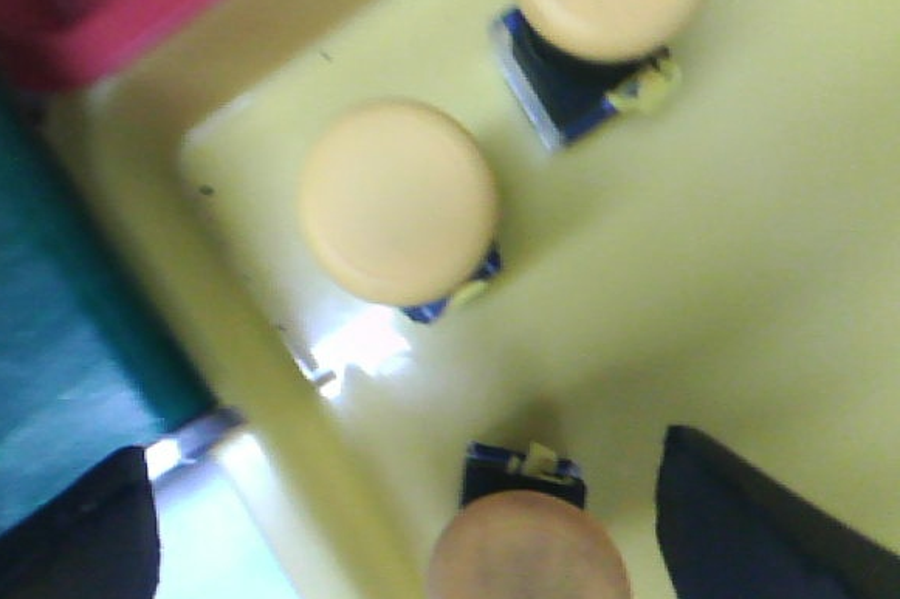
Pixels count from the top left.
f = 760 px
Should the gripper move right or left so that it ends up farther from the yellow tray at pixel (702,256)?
Left

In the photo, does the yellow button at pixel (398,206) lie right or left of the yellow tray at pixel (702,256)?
Left

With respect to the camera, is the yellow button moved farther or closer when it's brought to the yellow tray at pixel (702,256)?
Farther

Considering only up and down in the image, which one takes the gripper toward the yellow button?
Up

